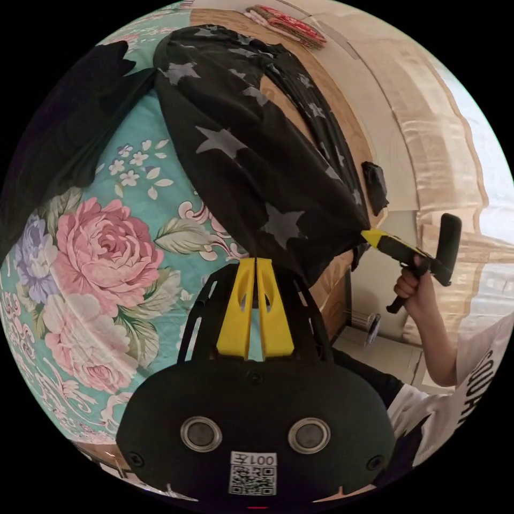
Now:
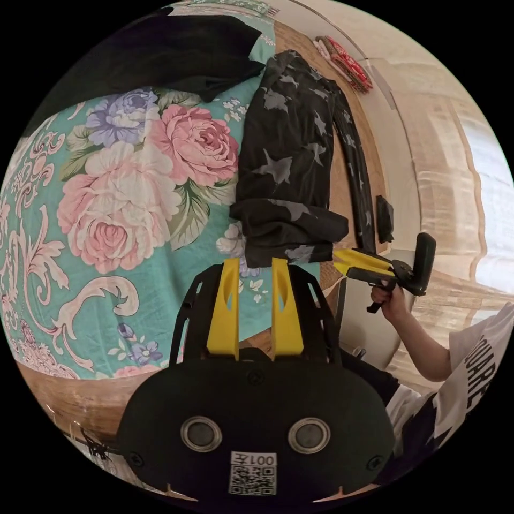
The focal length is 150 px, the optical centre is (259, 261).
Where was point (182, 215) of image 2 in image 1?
[135, 341]
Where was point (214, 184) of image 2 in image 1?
[144, 298]
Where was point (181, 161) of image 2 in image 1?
[101, 291]
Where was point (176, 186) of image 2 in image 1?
[114, 319]
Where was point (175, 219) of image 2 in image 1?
[132, 347]
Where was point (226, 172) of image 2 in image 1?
[148, 272]
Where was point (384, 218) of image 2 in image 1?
[375, 187]
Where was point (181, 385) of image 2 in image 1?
on the gripper
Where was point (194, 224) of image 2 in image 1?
[148, 343]
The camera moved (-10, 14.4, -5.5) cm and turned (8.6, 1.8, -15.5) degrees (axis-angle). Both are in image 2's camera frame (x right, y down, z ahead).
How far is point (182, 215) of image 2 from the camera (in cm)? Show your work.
Match in image 1: (135, 341)
Lens distortion: too large to triangulate
Estimated depth ≈ 18.4 cm
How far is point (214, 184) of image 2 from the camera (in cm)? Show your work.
Match in image 1: (144, 298)
Lens distortion: too large to triangulate
Estimated depth ≈ 20.5 cm
